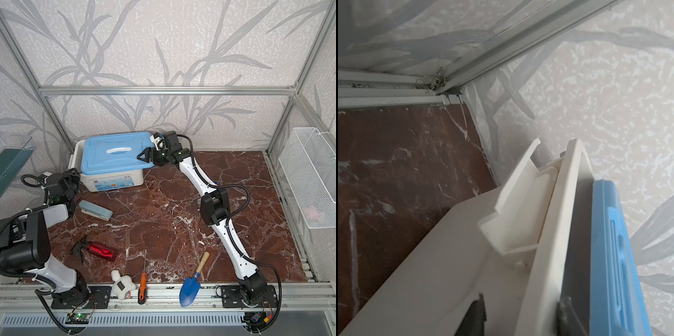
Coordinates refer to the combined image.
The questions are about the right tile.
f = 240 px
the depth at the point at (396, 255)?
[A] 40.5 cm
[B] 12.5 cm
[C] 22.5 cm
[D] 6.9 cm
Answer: [C] 22.5 cm
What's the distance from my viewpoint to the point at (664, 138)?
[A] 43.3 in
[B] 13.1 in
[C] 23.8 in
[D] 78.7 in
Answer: [B] 13.1 in
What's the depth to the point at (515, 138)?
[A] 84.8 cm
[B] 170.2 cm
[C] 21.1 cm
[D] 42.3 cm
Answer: [D] 42.3 cm
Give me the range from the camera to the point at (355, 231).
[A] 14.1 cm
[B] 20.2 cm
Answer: [B] 20.2 cm
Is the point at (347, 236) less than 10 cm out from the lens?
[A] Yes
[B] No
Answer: [B] No
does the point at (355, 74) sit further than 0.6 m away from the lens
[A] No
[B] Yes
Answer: [A] No
